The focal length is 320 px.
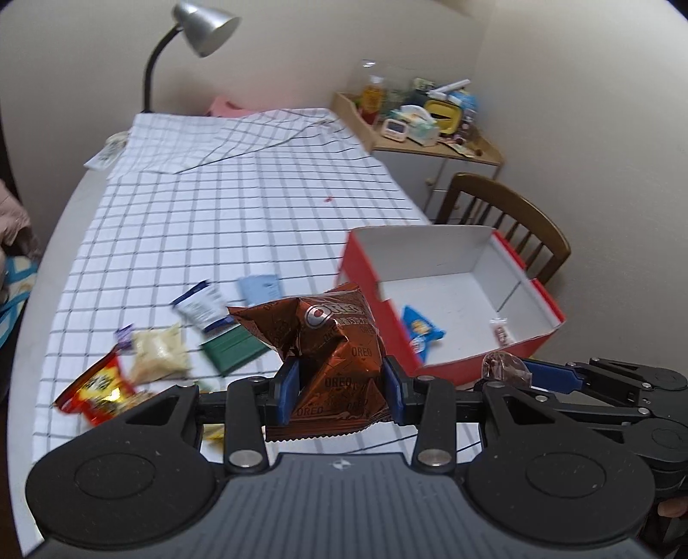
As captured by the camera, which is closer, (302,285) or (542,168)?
(302,285)

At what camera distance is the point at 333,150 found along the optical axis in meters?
0.844

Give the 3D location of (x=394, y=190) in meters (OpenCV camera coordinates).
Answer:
(0.132, -0.237, 0.761)

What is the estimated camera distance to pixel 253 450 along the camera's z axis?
0.207 ft

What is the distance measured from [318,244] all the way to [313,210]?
0.106m

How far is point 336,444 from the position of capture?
0.332m

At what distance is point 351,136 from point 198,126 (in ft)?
1.507

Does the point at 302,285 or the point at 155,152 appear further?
the point at 155,152

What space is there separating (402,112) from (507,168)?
19.15 inches

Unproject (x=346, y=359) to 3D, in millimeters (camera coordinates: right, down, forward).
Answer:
(2, 29, 127)

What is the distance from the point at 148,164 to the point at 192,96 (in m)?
0.395

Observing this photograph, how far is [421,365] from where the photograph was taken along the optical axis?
0.298 m

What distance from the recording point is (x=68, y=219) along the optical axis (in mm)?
471

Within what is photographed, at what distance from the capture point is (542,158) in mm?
940

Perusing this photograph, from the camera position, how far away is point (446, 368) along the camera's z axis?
31.5cm

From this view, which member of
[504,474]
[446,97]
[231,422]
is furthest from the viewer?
[446,97]

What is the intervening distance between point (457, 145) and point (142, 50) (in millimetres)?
1153

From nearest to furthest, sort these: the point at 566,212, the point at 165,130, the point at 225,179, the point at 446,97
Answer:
the point at 225,179, the point at 165,130, the point at 566,212, the point at 446,97

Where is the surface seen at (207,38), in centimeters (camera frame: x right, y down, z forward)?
(-30.8, -57.1, 52.7)

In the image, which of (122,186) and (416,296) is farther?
(122,186)

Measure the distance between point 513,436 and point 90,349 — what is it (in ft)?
1.505

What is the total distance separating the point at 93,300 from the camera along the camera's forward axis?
1.233 feet

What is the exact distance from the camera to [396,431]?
0.355 meters
